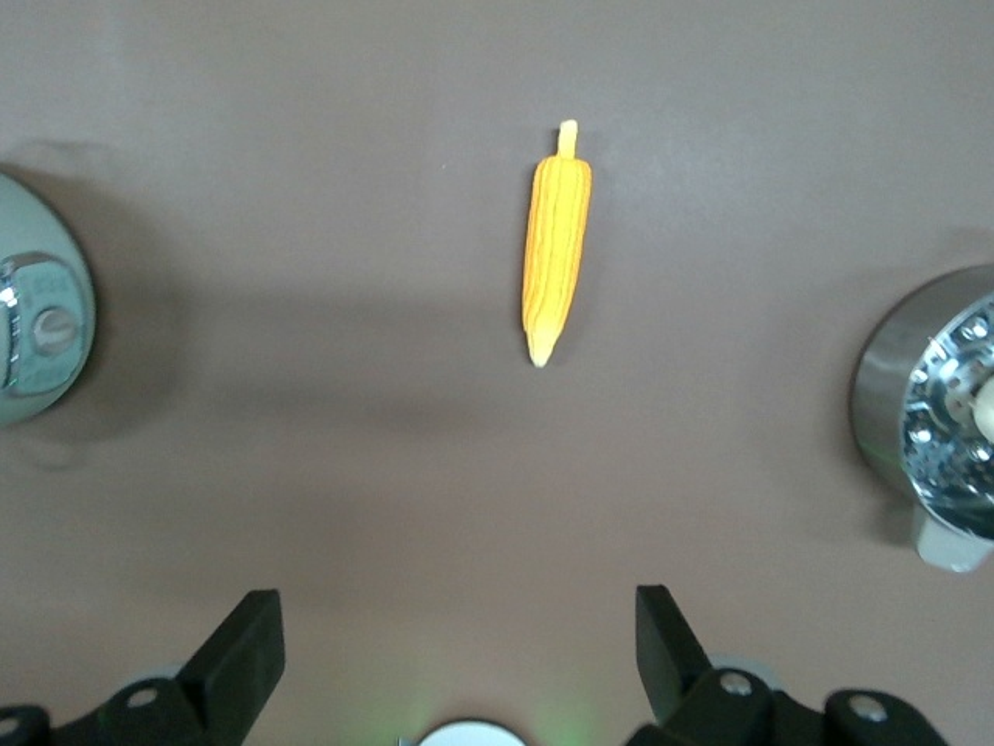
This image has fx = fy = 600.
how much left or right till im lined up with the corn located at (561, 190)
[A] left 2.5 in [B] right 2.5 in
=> B
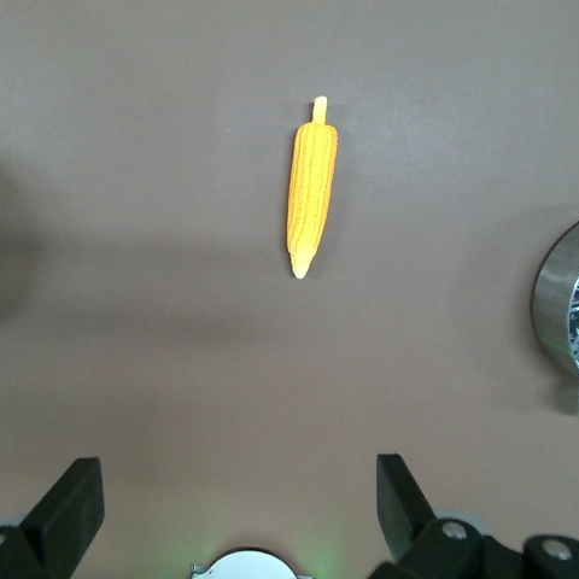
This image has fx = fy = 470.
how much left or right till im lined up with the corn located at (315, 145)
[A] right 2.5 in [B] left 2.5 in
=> A
